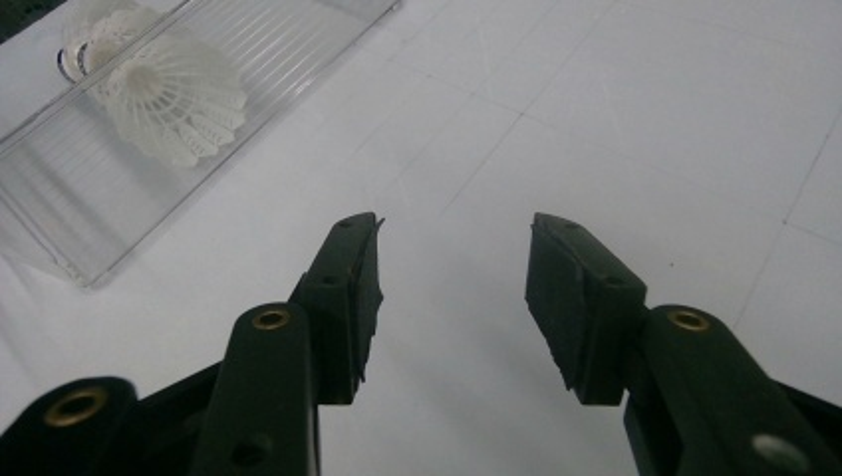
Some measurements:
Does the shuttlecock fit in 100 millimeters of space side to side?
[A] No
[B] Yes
B
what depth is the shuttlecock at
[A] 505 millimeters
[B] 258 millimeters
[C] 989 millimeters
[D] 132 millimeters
B
